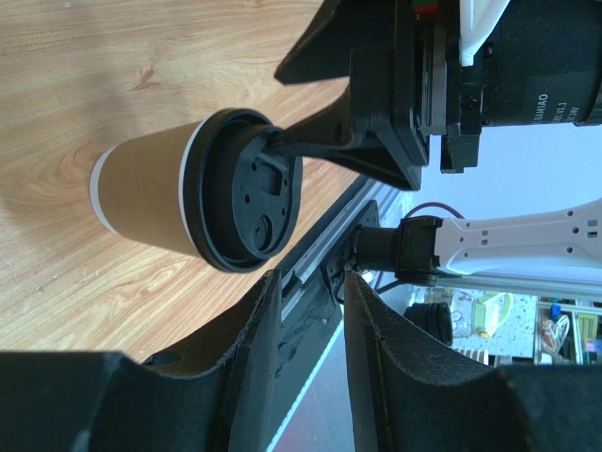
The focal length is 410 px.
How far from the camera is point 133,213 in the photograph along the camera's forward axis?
0.223 metres

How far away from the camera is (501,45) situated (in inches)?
4.61

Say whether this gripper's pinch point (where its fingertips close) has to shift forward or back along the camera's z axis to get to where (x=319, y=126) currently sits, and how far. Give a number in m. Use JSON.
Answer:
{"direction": "forward", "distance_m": 0.023}

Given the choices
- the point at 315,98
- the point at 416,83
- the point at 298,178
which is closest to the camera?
the point at 416,83

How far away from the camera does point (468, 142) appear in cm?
14.5

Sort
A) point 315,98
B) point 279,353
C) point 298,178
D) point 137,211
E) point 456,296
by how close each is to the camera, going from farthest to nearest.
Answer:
1. point 456,296
2. point 315,98
3. point 279,353
4. point 298,178
5. point 137,211

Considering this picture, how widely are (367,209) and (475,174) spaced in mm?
300

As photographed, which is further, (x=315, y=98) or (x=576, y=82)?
(x=315, y=98)

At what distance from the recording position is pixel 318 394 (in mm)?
513

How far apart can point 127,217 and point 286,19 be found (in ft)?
0.994

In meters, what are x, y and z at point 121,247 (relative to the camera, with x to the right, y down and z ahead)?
(-0.116, 0.014, 0.268)

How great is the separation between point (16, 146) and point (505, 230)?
41.5cm

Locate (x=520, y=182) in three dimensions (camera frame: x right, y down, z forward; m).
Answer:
(0.417, -0.083, 0.756)

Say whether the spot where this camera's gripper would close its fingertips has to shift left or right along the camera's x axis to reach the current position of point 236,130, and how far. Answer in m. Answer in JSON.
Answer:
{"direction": "left", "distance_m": 0.036}

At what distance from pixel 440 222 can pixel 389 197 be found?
0.252 meters

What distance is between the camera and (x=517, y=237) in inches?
15.87

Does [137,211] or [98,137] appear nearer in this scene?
[137,211]

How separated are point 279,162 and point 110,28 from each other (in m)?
0.142

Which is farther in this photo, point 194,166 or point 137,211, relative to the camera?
point 137,211

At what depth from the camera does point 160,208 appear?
205mm

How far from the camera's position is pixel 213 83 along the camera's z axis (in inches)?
13.26

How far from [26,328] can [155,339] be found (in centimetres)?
9.1

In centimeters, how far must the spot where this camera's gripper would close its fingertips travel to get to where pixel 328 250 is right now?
38.0

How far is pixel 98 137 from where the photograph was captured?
251 mm

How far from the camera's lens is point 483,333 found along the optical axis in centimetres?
83.3

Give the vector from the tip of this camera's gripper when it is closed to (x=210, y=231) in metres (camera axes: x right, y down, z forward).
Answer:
(-0.048, -0.017, 0.050)

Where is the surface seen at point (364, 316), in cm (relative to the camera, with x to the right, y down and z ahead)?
(1.5, 2.2, 9.9)
